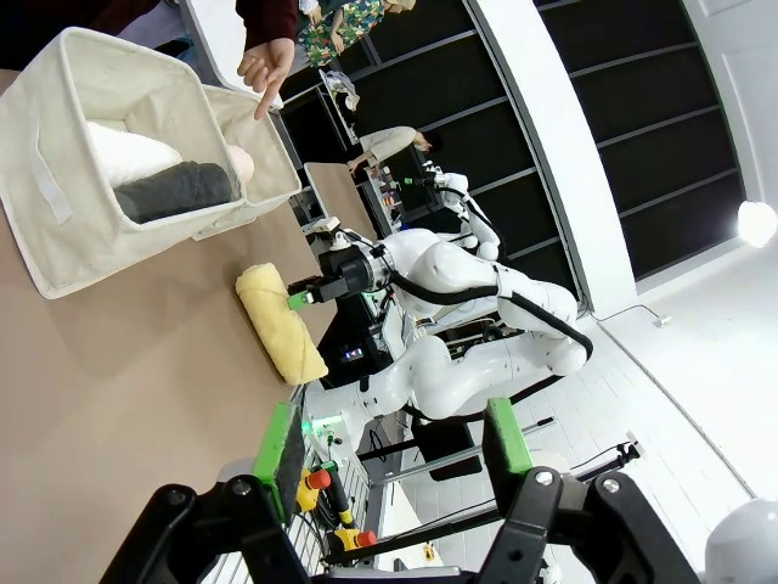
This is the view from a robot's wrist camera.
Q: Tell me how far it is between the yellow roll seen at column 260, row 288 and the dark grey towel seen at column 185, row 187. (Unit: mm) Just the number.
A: 261
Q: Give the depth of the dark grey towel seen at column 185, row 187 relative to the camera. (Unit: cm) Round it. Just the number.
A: 46
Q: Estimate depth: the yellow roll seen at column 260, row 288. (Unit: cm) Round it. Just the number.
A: 69
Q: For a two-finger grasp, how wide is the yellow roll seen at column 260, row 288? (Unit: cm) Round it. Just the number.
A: 7
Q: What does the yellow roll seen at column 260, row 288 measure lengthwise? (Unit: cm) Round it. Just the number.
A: 21
